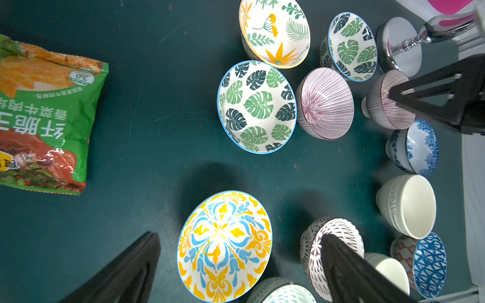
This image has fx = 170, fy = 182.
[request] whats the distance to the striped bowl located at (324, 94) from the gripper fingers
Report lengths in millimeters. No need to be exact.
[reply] 294 millimetres, roughly.
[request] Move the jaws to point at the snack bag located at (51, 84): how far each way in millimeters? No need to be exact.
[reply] 190 millimetres to the left and 63 millimetres up should do it.
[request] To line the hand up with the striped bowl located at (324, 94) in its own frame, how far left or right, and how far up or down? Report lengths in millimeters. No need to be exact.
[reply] To line the gripper up with the striped bowl located at (324, 94) in its own frame, it should move 152 millimetres to the right and 29 millimetres up.
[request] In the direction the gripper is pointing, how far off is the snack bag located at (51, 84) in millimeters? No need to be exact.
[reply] Still 116 millimetres.
